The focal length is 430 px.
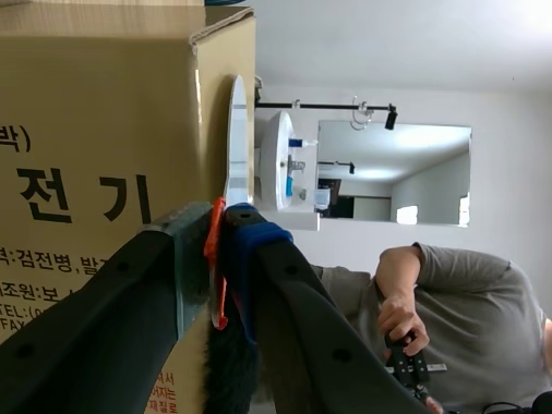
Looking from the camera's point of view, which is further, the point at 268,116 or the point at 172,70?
the point at 268,116

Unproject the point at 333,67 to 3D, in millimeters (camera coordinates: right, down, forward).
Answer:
(300, -740, 2263)

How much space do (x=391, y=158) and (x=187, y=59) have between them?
2952mm

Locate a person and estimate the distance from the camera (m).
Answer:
[450,319], 0.957 m

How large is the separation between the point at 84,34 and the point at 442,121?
2.575 metres

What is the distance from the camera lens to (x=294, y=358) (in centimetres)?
7.1

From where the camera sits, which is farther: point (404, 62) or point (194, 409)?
point (404, 62)

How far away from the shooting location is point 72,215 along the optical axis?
139 millimetres

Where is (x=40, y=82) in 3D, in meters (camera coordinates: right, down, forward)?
(-0.067, -0.036, 0.119)

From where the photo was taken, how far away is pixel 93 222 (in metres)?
0.139

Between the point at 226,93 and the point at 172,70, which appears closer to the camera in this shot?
the point at 172,70

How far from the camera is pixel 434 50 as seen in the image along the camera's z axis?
1994 millimetres

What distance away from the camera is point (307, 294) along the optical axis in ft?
0.263

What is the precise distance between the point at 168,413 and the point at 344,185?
2758 millimetres

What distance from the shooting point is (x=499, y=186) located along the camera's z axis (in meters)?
2.391

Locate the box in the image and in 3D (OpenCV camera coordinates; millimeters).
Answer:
[69, 133], at (-62, -22, 125)

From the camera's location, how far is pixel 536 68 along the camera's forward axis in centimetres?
208.3

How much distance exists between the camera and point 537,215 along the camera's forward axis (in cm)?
235.6

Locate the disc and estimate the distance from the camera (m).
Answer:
(237, 144), 0.146 m

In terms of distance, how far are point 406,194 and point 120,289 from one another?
3085mm
